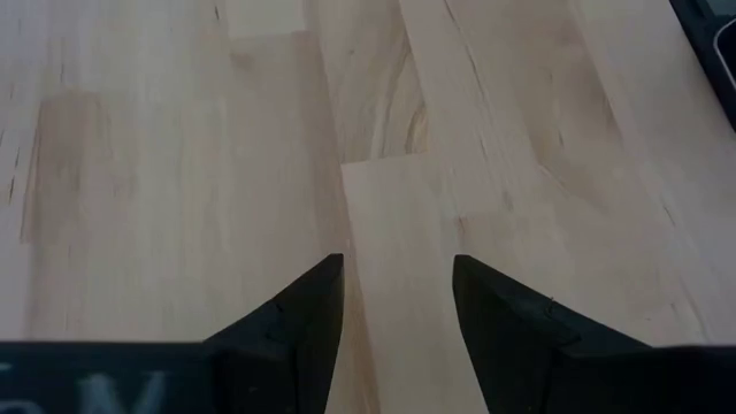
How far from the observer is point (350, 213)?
0.555 feet

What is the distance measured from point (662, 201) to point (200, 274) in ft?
0.707

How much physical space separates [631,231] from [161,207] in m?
0.216

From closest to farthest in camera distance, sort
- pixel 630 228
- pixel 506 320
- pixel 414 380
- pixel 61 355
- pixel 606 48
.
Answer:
pixel 61 355 → pixel 506 320 → pixel 414 380 → pixel 630 228 → pixel 606 48

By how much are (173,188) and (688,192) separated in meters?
0.244

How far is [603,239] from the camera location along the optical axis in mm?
170

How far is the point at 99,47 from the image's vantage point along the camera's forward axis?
0.191 metres

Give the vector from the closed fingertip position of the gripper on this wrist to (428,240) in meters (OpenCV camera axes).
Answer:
(0.016, -0.005, 0.057)

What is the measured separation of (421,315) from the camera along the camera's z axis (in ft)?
0.518

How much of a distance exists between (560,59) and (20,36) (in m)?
0.283

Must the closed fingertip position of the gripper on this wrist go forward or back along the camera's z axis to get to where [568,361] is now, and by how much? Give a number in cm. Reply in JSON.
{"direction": "back", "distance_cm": 5.3}

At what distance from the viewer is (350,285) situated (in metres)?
0.160

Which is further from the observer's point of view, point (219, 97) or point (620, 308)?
point (219, 97)

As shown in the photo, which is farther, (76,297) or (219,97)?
(219,97)

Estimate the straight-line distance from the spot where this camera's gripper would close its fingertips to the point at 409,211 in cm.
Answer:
6.4

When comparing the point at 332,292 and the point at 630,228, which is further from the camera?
the point at 630,228

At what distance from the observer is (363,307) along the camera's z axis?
0.158m

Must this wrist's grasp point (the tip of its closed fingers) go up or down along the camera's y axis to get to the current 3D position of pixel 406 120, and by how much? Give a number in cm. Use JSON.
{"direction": "up", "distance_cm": 6.3}

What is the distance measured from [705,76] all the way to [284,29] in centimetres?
22.5

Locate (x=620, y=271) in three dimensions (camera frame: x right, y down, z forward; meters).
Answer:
(0.112, 0.028, 0.166)

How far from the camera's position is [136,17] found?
0.197 meters

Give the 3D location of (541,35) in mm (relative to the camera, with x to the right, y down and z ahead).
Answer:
(93, -95, 200)

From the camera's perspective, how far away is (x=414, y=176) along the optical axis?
175mm

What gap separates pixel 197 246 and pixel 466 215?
12.1 centimetres

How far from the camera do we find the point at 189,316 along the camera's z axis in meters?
0.154

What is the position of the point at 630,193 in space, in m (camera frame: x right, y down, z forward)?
(0.124, -0.008, 0.176)

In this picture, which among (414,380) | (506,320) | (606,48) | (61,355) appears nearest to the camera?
(61,355)
